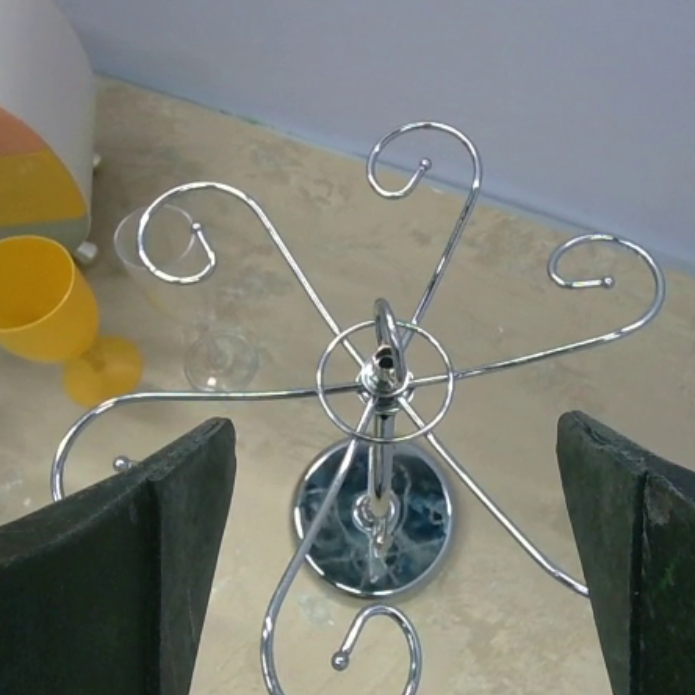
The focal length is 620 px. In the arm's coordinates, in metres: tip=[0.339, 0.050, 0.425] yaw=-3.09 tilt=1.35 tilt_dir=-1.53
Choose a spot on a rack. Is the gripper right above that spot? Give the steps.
Rack: at (395, 540)
Going straight down, the gripper lands at: (375, 583)
Error right in the image ≈ 0.016 m
Error up in the image ≈ 0.034 m
Image right, in the arm's axes = (cos(yaw), sin(yaw)) = (cos(-3.09), sin(-3.09)) = (-0.999, -0.052)
Image up, in the arm's axes = (-sin(yaw), cos(yaw)) = (0.052, -0.999)
Move = error right × image right + error up × image up = 0.016 × (-0.999, -0.052) + 0.034 × (0.052, -0.999) = (-0.014, -0.035) m
New position = tip + move = (0.339, 0.050) + (-0.014, -0.035) = (0.325, 0.015) m
Length of the move = √((-0.014)² + (-0.035)²) = 0.038 m
Lined up (within 0.02 m)? 0.038 ≥ 0.02, so no
